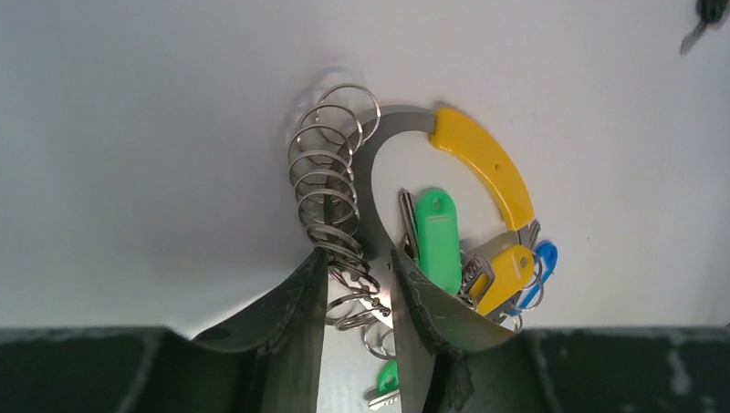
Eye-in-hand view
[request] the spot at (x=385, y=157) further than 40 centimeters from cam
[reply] no
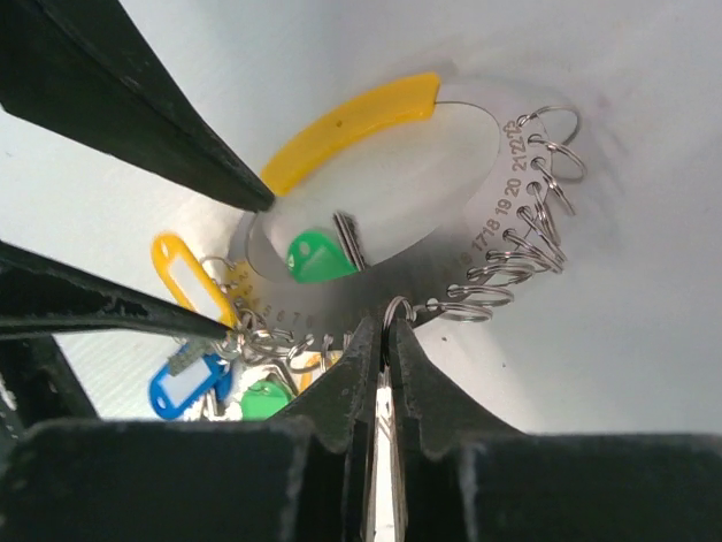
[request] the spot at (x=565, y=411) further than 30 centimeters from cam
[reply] no
